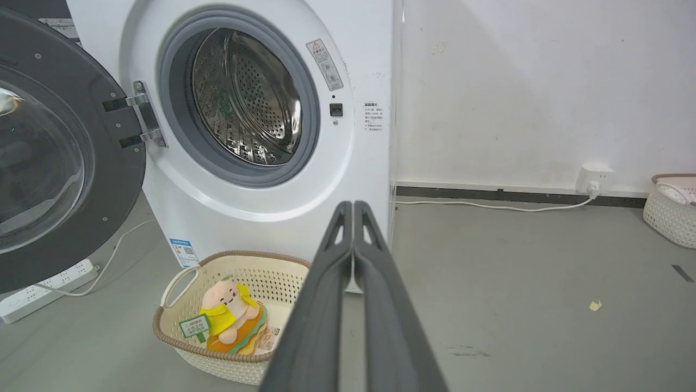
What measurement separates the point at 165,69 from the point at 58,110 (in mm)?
184

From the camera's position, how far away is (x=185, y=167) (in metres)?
0.61

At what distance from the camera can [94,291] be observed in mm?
767

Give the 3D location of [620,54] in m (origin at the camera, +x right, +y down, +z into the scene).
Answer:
(0.790, -0.398, 0.726)

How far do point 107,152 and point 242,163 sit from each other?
25.0cm

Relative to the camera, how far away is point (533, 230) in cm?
87.2

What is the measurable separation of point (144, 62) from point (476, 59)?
0.87 metres

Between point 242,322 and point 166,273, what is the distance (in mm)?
431

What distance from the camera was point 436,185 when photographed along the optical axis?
1.05m

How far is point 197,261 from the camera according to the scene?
746 millimetres

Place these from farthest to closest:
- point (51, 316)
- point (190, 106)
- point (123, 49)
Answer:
1. point (51, 316)
2. point (190, 106)
3. point (123, 49)

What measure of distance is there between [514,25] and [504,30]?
0.03 m

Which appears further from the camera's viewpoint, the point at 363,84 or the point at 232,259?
the point at 232,259

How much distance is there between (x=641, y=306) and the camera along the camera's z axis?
602 mm

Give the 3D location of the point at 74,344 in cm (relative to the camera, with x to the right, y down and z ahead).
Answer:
(-67.5, 37.9, 61.8)

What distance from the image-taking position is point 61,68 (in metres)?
0.42

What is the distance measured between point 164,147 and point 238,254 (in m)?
0.30

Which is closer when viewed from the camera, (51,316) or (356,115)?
(356,115)

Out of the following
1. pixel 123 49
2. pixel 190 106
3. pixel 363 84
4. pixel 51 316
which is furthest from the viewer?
pixel 51 316

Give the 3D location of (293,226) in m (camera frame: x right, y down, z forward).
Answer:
(-0.119, 0.077, 0.599)

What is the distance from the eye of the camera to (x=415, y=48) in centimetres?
84.0

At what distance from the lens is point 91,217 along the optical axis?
50.7cm

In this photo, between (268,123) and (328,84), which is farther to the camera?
(268,123)
